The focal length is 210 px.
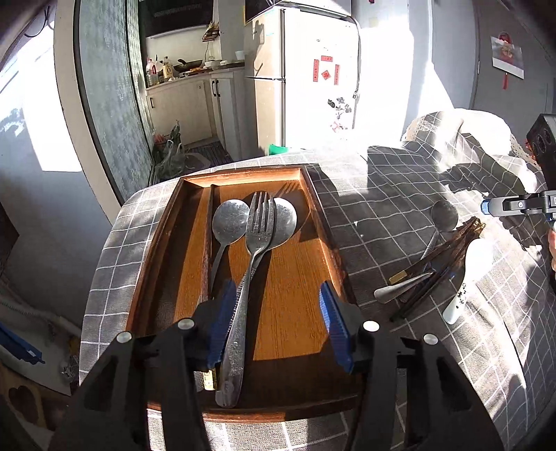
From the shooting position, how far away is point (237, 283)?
0.564 ft

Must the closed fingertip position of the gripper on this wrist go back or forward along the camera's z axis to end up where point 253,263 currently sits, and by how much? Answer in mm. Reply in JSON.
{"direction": "forward", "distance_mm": 51}

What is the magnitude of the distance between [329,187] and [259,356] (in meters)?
0.23

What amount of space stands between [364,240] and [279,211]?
0.10m

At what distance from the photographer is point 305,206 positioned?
0.24 metres

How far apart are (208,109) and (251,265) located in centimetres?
196.2

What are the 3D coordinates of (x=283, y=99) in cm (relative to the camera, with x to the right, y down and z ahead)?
(2.6, -48.6, 69.0)

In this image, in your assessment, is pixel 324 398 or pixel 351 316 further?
pixel 324 398

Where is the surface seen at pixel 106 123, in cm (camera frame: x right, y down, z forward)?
(-69.1, -43.3, 58.3)

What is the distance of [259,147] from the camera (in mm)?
996

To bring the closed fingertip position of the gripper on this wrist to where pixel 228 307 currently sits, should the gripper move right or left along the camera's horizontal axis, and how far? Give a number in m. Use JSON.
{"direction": "left", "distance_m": 0.022}

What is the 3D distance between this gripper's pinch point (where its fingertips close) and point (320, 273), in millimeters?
60

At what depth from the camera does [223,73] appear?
1.02 meters

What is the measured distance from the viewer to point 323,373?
117 millimetres

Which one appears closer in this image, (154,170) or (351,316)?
(351,316)

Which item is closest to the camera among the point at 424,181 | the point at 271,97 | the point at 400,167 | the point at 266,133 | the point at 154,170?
the point at 424,181

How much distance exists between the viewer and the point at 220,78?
3.656 ft

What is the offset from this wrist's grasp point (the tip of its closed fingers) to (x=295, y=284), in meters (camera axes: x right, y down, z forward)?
(0.016, 0.010, 0.041)

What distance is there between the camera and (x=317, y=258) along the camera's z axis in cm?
18.9

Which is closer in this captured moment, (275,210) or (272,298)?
(272,298)

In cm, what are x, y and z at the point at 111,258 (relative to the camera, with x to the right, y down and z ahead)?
(-20.0, 3.5, 20.2)

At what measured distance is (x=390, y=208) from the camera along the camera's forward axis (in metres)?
0.25

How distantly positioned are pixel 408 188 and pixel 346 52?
0.74m

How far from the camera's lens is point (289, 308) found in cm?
15.6

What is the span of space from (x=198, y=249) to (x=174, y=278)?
39mm

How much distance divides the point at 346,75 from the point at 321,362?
974 mm

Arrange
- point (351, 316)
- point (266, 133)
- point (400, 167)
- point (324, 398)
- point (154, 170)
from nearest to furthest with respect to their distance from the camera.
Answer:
point (351, 316), point (324, 398), point (400, 167), point (266, 133), point (154, 170)
